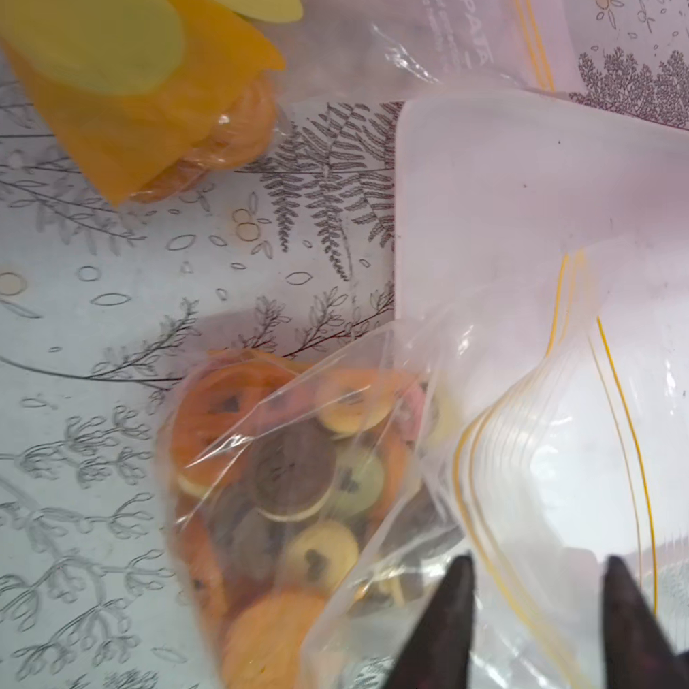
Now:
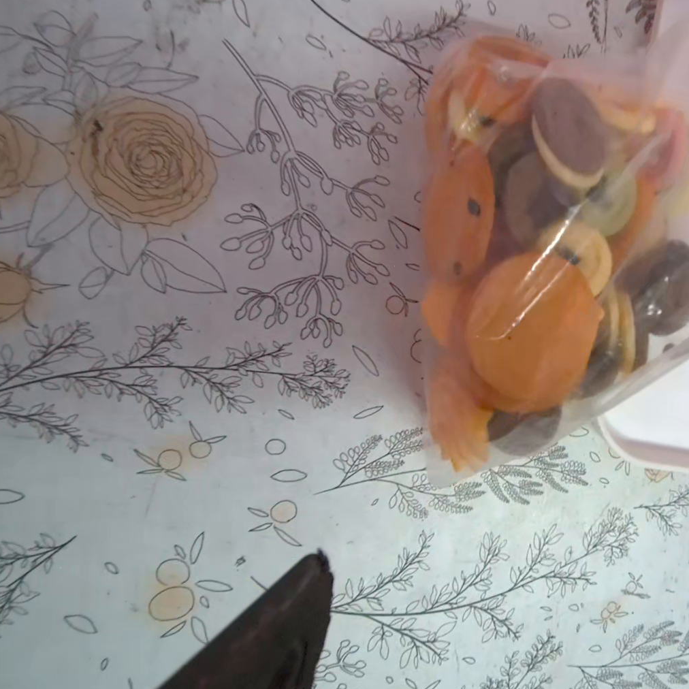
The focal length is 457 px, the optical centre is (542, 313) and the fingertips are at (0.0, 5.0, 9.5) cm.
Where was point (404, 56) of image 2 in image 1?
[137, 376]
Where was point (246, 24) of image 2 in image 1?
out of view
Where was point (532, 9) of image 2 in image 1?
[268, 278]
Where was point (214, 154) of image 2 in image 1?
out of view
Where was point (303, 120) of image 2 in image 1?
[40, 478]
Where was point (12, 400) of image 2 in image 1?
out of view
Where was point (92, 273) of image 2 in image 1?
out of view
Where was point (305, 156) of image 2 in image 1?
[52, 509]
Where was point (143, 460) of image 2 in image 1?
out of view
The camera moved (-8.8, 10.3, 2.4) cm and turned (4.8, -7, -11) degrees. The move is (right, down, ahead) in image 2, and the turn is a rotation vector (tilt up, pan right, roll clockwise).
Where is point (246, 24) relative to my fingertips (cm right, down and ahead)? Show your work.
In image 1: out of view, so can't triangulate
Estimated depth ≈ 15.7 cm
Right of the camera ≈ -10.2 cm
Down from the camera ≈ -9.3 cm
From the fingertips = (right, down, depth) − fingertips = (-10.2, -9.3, 15.7) − (0.0, 5.0, 9.5) = (-10.2, -14.3, 6.2) cm
Between the fingers? no
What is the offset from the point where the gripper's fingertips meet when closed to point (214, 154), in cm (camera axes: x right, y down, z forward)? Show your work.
In image 1: out of view, so can't triangulate
Estimated depth ≈ 15.5 cm
Right of the camera ≈ -11.1 cm
Down from the camera ≈ -5.1 cm
From the fingertips = (right, down, depth) − fingertips = (-11.1, -5.1, 15.5) − (0.0, 5.0, 9.5) = (-11.1, -10.1, 6.0) cm
Between the fingers? no
